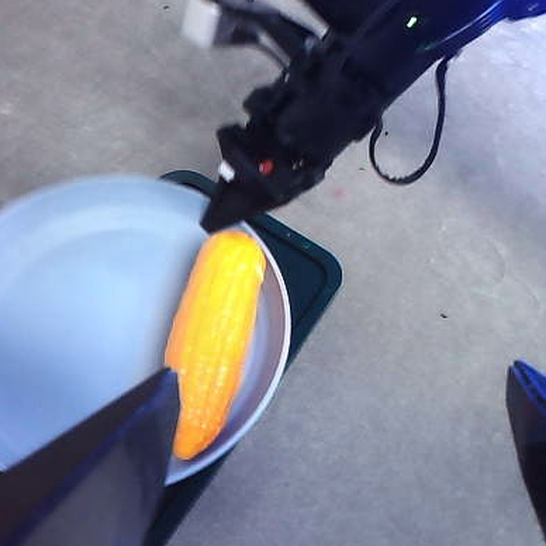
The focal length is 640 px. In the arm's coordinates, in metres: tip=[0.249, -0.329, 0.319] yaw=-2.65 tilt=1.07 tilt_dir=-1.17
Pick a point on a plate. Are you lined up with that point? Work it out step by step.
Plate: at (55, 304)
Going straight down, the gripper lands: below the image
Offset right in the image ≈ -0.146 m
Offset up in the image ≈ 0.171 m
Image right, in the arm's axes = (cos(yaw), sin(yaw)) = (cos(-2.65), sin(-2.65)) = (-0.882, -0.472)
Image up, in the arm's axes = (-sin(yaw), cos(yaw)) = (0.472, -0.882)
Move = offset right × image right + offset up × image up = -0.146 × (-0.882, -0.472) + 0.171 × (0.472, -0.882) = (0.209, -0.082) m
Target = tip + move = (0.249, -0.329) + (0.209, -0.082) = (0.458, -0.411) m
Length of the move = √(0.209² + (-0.082)²) = 0.225 m
Lined up (within 0.02 m)? 0.225 ≥ 0.02, so no
